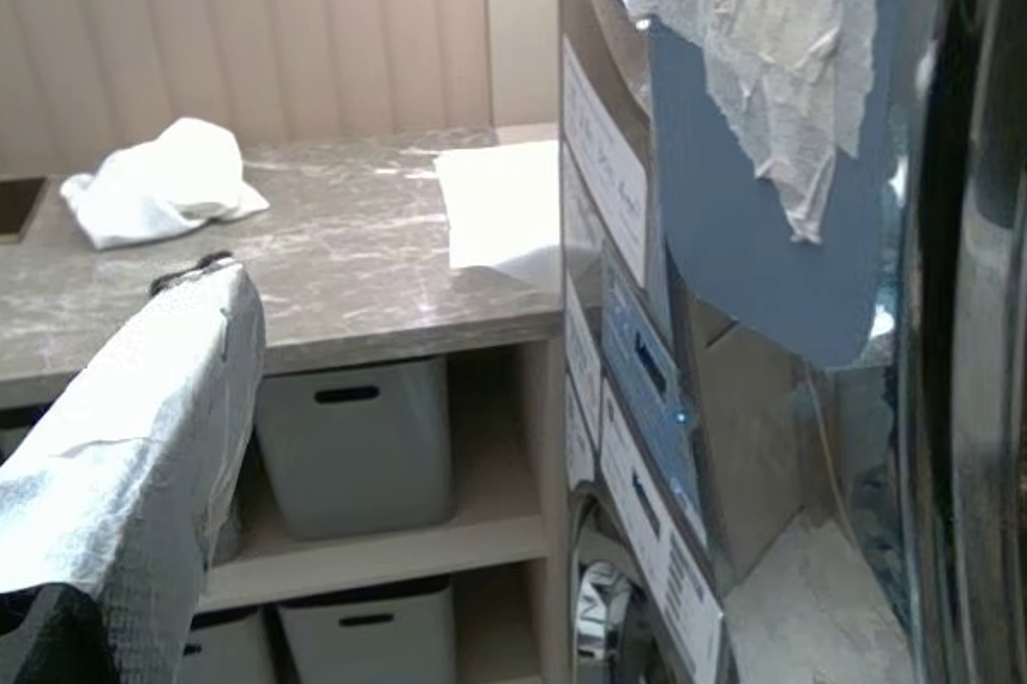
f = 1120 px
### Length of the white crumpled cloth (longest side)? Reply in plain English.
Around 0.21 m long.

### what depth is the marble counter at
Reply in plain English.
1.25 m or so.

### How far do you reckon the marble counter is from the phone? Reply in plain English.
approx 0.25 m

